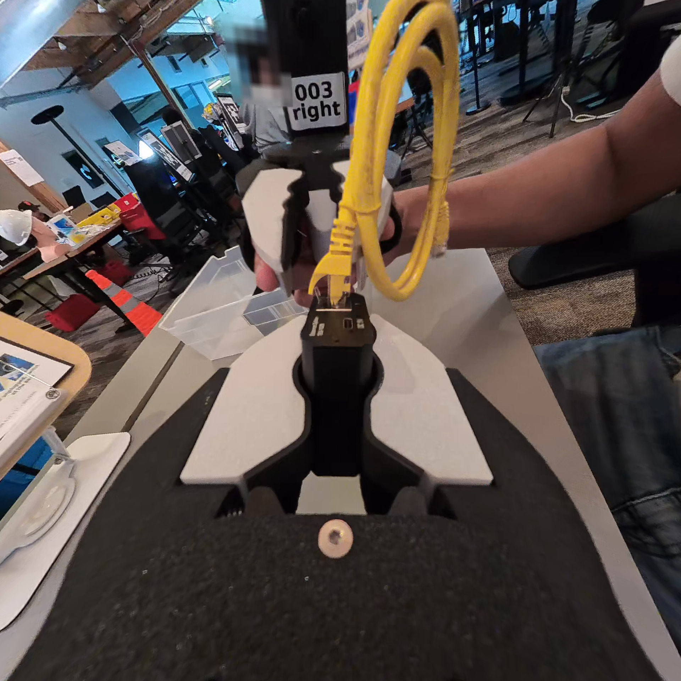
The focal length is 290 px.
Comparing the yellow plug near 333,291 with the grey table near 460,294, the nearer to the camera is the yellow plug.
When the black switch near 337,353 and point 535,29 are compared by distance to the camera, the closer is the black switch near 337,353.
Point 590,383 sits 12.2 inches from the camera.
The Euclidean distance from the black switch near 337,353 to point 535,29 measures 226.8 inches.
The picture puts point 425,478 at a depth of 2.5 inches.
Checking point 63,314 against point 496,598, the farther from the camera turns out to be point 63,314.
